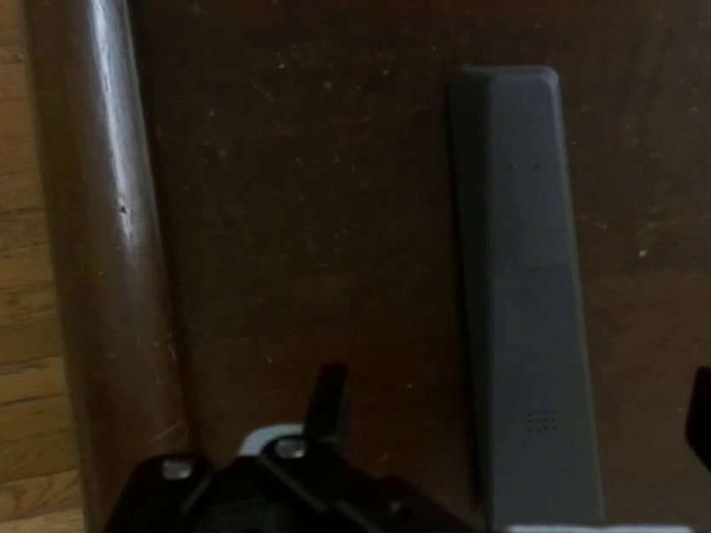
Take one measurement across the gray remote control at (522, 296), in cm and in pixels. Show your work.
Real size ~ 4.4 cm
Endpoints: (462, 302), (581, 291)
Size in the image = sqrt((581 - 462)**2 + (302 - 291)**2) = 120 px
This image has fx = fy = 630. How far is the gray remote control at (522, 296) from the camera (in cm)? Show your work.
Distance from the camera = focal length * real size / size in the image = 630 * 4.4 / 120 = 23.1 cm
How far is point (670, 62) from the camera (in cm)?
26.6
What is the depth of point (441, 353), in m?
0.25
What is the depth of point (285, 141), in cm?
25.0
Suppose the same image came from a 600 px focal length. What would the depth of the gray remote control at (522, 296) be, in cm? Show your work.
Distance from the camera = focal length * real size / size in the image = 600 * 4.4 / 120 = 22.0 cm
